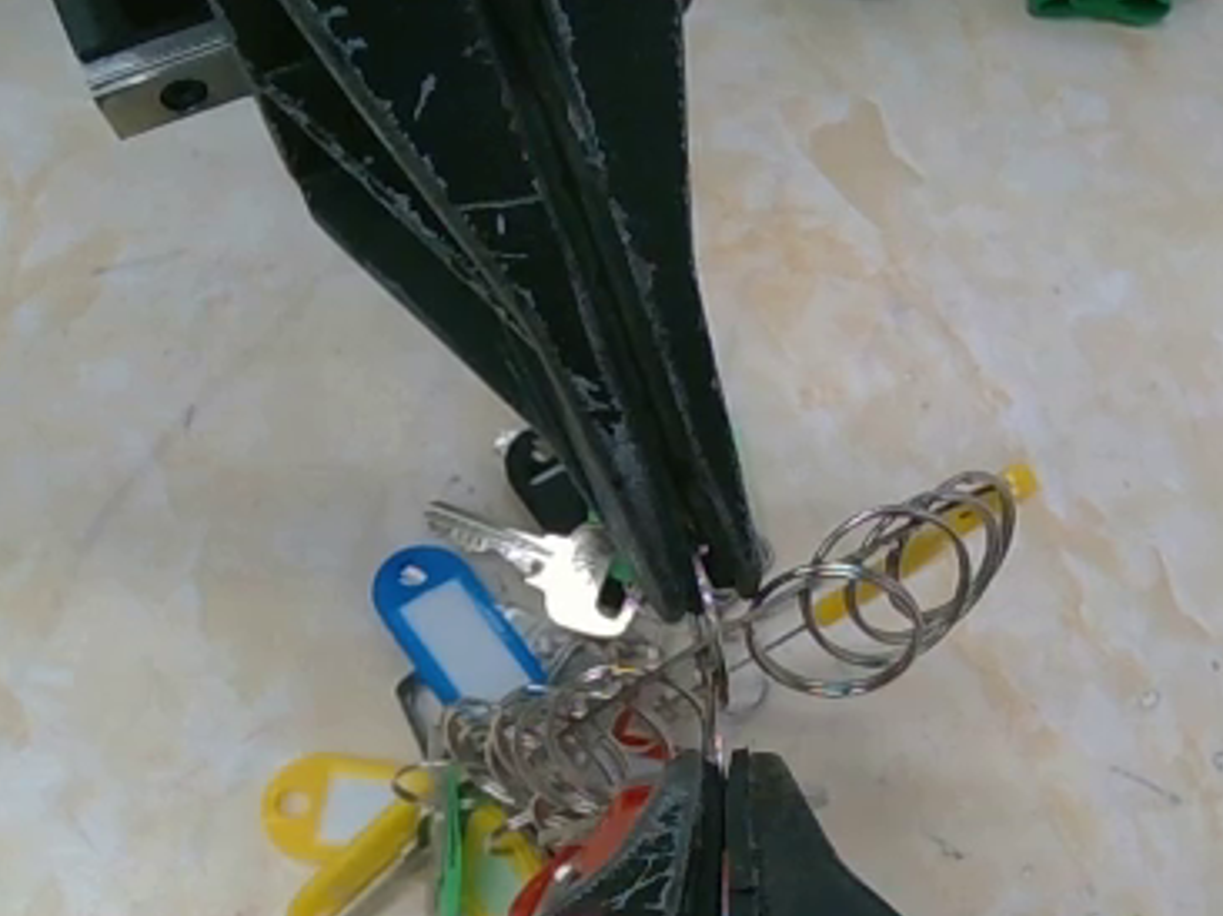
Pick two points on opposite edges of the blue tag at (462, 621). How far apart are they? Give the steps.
Physical span ≈ 2.1 cm
Edges: (411, 658), (492, 600)
Span in the image = √((492 - 411)² + (658 - 600)²) = 100 px
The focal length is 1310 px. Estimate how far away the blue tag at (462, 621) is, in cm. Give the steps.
Distance = focal length · physical span / span in the image = 1310 · 2.1 / 100 = 27.5 cm
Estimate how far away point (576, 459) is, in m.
0.161
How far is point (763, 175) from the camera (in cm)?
35.3
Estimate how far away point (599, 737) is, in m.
0.195
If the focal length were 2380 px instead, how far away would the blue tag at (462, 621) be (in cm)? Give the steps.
Distance = focal length · physical span / span in the image = 2380 · 2.1 / 100 = 50.0 cm
